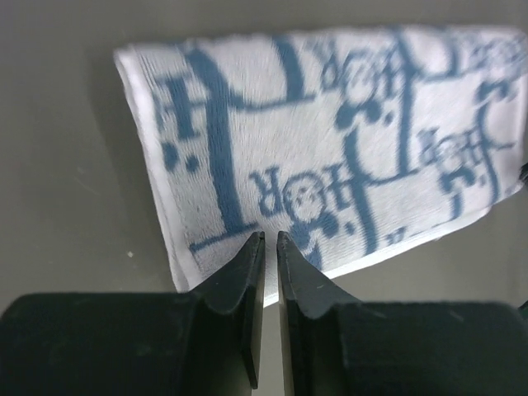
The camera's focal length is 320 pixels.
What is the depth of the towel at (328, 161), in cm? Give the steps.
Real size ≈ 12.9 cm
Edges: (320, 32), (335, 275)
Size in pixels = √((335 - 320)² + (275 - 32)²) = 243 px
Depth = focal length × real size / size in pixels = 320 × 12.9 / 243 = 17.0 cm
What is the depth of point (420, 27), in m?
0.211
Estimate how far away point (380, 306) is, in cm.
3.3
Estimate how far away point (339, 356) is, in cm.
3.4
